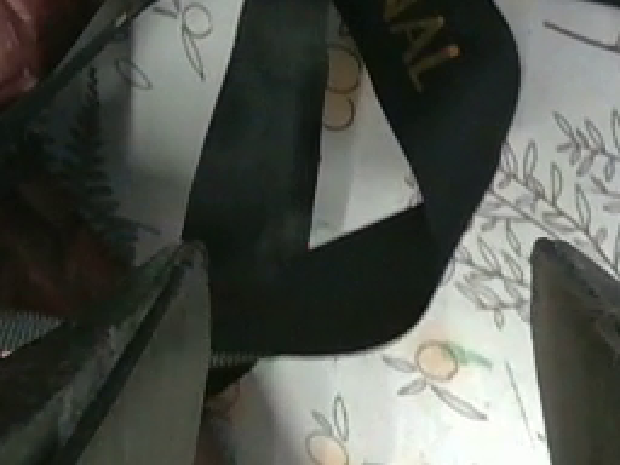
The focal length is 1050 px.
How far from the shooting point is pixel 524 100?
0.174 meters

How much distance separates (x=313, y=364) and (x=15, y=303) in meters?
0.063

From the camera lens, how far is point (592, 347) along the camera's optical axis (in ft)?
0.360

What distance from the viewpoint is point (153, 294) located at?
124 mm

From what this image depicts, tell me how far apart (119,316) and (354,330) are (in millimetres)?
56

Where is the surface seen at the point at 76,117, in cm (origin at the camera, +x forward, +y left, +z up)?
(22.7, 5.0, 2.5)

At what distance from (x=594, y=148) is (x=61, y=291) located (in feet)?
0.329

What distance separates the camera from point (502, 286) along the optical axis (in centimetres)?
18.9

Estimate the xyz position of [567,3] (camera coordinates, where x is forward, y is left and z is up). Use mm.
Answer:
(165, -42, 37)

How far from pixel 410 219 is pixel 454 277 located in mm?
23

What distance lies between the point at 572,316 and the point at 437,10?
0.070 meters

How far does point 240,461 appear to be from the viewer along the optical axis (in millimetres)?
237

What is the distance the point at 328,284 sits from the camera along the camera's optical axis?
0.565 feet

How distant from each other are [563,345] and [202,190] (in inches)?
3.02

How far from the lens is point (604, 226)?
0.574 ft

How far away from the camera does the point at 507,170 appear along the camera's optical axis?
18.1 centimetres

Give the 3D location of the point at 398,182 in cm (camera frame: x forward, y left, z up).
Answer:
(19.2, -1.7, 0.9)

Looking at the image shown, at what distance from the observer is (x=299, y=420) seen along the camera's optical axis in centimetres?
22.4
